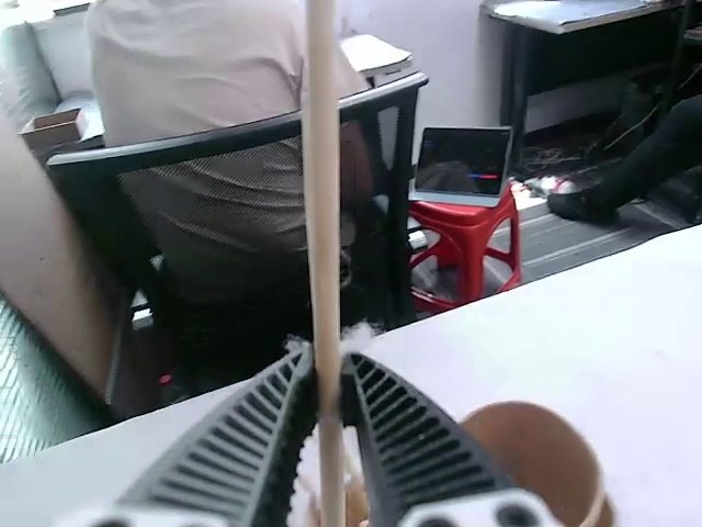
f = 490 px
* **camera-to-pixel (548,143) distance:** 2.58 m
* **more distant of pixel (663,143) / pixel (499,312):** pixel (663,143)
* **nearer item, pixel (370,380) vs pixel (23,122):** pixel (370,380)
* **pixel (69,453) vs pixel (542,265) nearer:** pixel (69,453)
